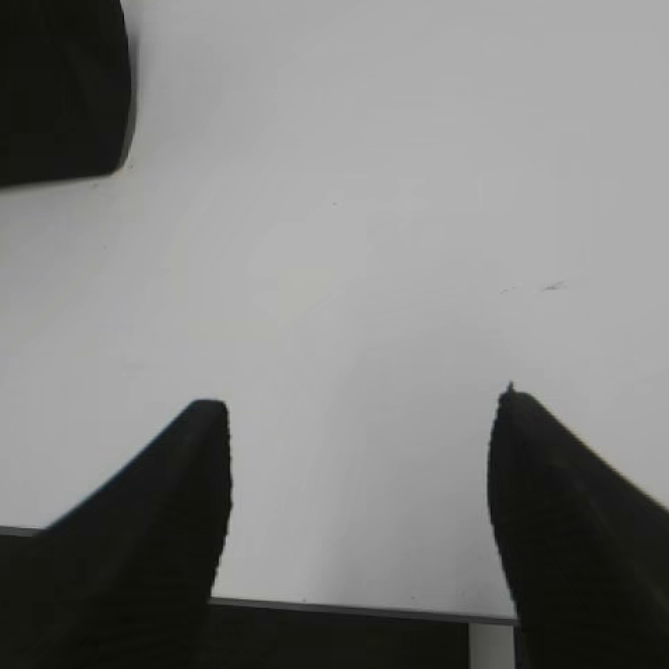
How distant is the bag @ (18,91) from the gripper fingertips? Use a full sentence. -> Right now, the bag @ (18,91) is 35.2 cm from the gripper tips.
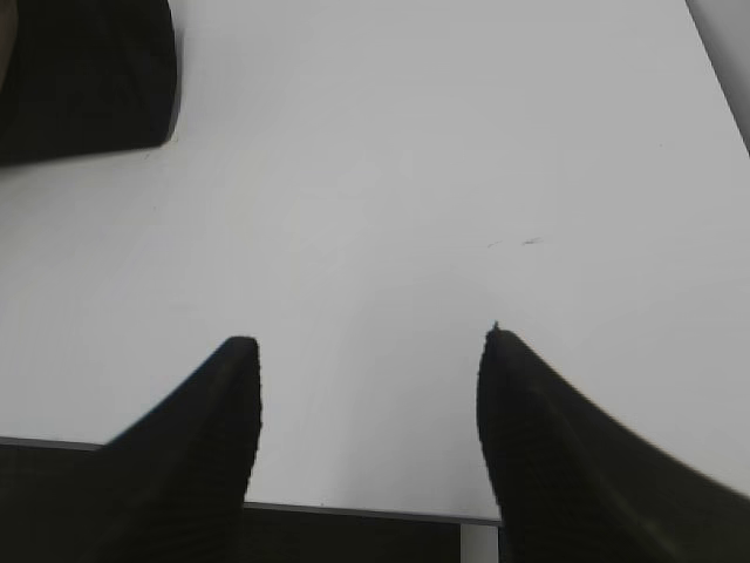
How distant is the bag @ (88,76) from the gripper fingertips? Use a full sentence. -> Right now, the bag @ (88,76) is 35.2 cm from the gripper tips.
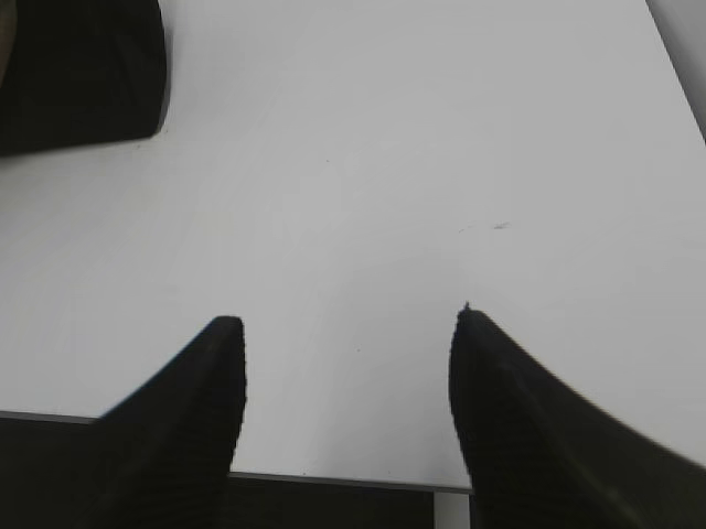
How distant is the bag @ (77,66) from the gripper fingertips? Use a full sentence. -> Right now, the bag @ (77,66) is 35.0 cm from the gripper tips.
